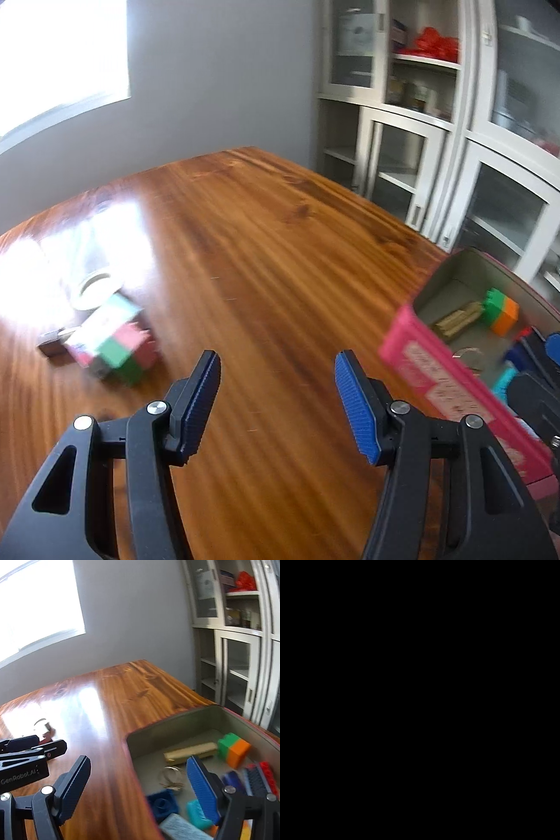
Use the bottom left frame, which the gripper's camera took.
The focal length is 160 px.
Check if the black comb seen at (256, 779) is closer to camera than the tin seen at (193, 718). Yes
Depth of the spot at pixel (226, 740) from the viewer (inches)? 8.1 inches
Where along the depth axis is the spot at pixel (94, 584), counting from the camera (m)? 1.036 meters
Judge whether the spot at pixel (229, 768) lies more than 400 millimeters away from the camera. No
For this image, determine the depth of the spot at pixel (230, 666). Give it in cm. 110.7 centimeters
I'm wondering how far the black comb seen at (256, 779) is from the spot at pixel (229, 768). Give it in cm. 6.0 centimeters
